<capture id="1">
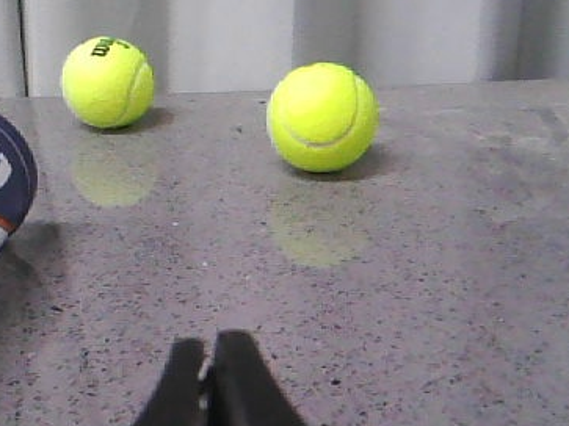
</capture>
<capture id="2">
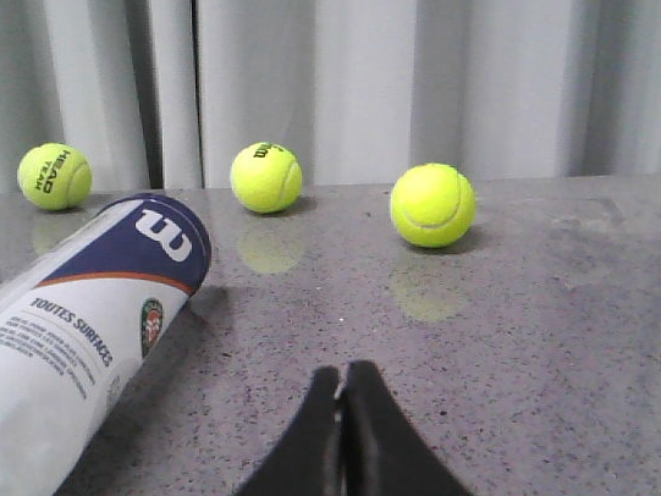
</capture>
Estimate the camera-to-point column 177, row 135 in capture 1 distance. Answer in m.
0.54 m
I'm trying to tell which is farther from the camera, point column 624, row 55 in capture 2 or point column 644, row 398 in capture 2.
point column 624, row 55 in capture 2
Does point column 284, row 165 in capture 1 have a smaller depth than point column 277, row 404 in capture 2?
no
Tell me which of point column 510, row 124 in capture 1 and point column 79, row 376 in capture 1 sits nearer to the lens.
point column 79, row 376 in capture 1
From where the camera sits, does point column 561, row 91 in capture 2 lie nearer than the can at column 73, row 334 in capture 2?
no
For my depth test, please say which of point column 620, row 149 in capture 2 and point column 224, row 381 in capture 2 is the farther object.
point column 620, row 149 in capture 2
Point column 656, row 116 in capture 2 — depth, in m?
0.65 m
